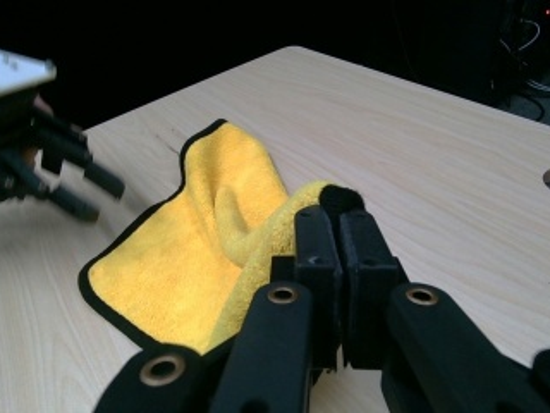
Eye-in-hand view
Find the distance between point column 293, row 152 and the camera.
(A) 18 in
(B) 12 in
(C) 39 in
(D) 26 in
(A) 18 in
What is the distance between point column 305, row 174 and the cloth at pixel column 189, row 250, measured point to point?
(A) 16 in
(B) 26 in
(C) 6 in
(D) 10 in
(C) 6 in
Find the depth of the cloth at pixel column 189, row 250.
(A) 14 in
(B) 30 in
(A) 14 in
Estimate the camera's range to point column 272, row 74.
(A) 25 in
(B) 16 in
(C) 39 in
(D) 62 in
(A) 25 in
